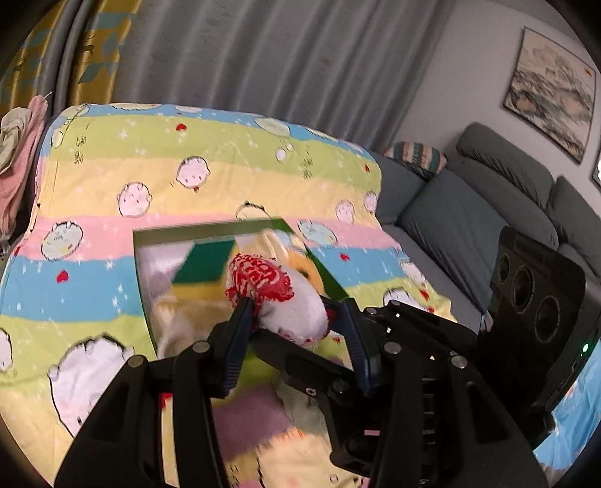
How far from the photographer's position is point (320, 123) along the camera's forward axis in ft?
3.309

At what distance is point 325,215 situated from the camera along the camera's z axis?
25.77 inches

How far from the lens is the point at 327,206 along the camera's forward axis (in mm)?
654

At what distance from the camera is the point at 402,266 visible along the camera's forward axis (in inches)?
24.35

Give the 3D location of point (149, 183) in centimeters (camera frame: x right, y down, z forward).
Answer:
(-31.0, -12.8, 38.3)

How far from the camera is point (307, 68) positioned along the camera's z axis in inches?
31.23

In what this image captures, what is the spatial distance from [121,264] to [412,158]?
1187 mm

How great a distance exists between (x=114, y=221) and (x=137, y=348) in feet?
0.885

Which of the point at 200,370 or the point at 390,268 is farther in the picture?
the point at 390,268

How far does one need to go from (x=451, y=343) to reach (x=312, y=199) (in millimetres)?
545

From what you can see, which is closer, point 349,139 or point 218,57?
point 218,57

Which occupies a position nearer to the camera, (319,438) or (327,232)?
(319,438)

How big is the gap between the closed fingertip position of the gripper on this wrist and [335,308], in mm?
21

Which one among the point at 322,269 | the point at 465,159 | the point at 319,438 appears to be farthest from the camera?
the point at 465,159

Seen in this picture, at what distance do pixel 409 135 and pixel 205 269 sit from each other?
1483 millimetres

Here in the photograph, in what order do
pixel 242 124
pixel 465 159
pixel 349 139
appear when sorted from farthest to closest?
pixel 349 139, pixel 465 159, pixel 242 124

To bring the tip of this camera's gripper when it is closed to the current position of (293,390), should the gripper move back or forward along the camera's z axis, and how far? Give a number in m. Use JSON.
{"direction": "forward", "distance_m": 0.077}

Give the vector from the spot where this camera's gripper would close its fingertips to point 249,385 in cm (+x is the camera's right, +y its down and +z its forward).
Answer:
(-5.9, 12.5, 9.4)

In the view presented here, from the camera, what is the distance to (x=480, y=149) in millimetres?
770

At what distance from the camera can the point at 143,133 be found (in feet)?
1.146

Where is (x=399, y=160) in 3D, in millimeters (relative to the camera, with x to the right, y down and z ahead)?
(484, -419, 1011)

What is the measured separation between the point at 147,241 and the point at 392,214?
35.25 inches

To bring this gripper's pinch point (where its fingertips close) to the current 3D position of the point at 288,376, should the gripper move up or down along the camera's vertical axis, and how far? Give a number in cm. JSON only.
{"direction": "down", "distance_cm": 2.4}

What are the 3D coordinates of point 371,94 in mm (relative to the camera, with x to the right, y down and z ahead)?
(390, -838, 1038)

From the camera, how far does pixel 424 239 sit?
32.14 inches

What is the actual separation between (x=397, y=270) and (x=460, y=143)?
32.77 inches

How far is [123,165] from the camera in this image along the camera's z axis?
339mm
